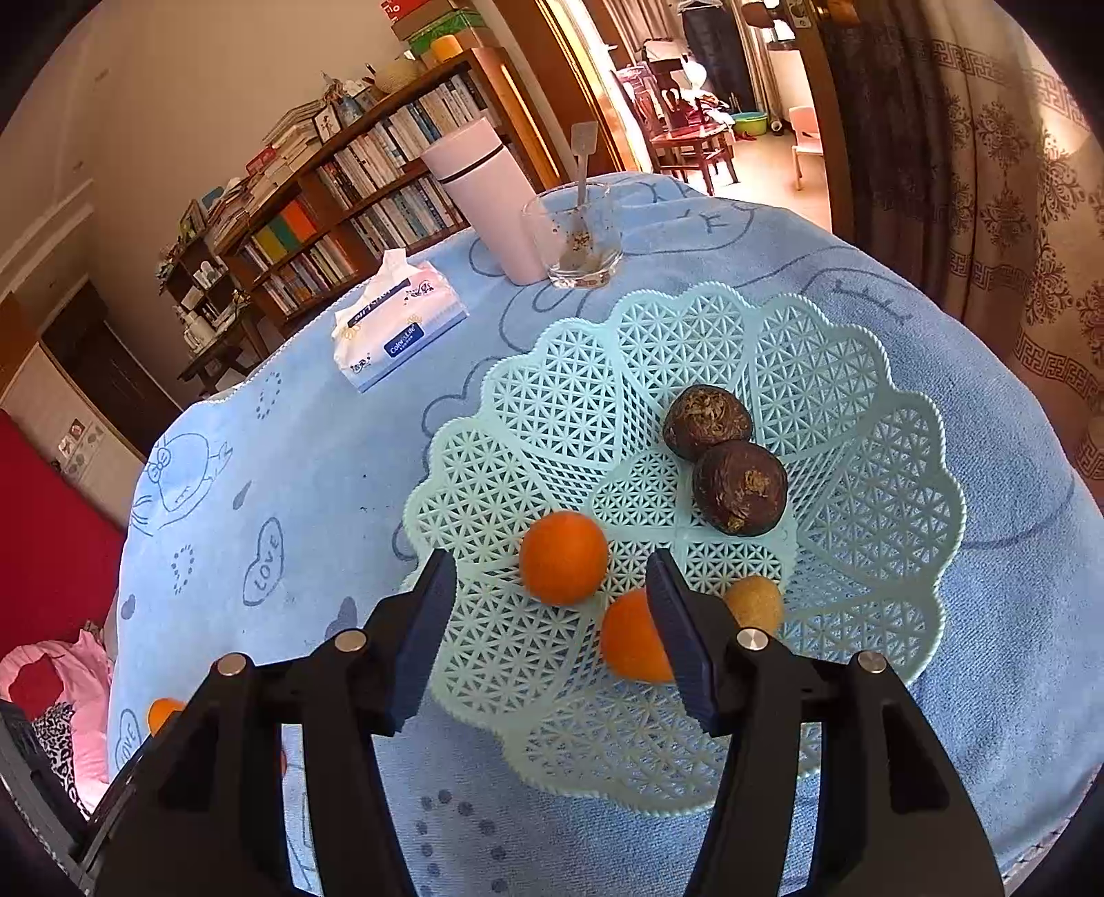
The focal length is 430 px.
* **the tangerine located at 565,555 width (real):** 35mm.
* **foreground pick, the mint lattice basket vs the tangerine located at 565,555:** The tangerine.
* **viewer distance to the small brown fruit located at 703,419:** 181mm.
